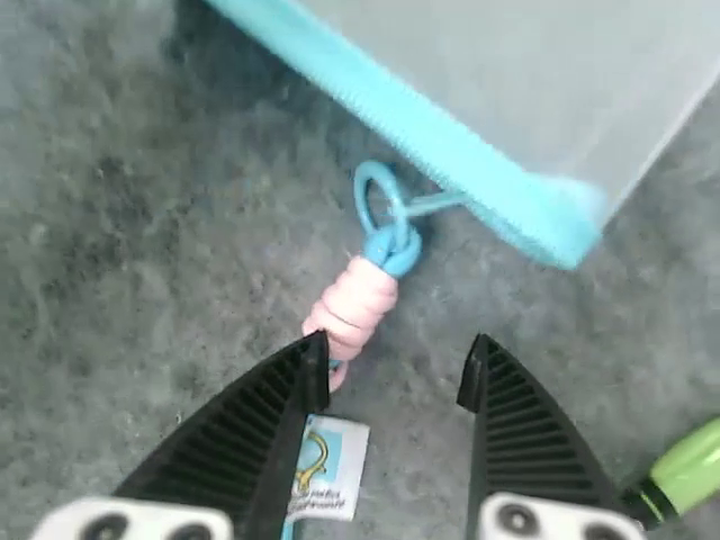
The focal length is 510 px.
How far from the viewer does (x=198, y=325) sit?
5.22 inches

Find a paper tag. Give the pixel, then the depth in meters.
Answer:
(327, 456), 0.141 meters

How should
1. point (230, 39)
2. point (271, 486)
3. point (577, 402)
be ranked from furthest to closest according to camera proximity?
point (577, 402), point (230, 39), point (271, 486)

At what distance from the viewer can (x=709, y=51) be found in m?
0.13

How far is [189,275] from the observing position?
0.428 feet

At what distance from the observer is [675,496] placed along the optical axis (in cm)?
13.8

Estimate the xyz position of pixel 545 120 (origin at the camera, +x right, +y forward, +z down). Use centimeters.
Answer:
(4.9, 13.1, -3.6)

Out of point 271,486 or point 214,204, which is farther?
point 214,204

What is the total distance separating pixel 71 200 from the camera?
4.95 inches

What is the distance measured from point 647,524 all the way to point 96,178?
0.560 ft

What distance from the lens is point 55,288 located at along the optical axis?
0.423 ft

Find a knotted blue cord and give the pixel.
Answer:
(388,219)

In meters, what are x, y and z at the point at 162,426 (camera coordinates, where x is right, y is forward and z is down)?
(-0.051, 0.137, 0.044)

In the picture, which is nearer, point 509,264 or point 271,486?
point 271,486

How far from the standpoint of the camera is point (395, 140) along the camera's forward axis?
0.11 meters

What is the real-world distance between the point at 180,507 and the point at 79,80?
10.0 centimetres

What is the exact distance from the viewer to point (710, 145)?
0.13 m

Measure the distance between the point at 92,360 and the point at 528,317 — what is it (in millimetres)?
115

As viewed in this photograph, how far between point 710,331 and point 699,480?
0.04 m
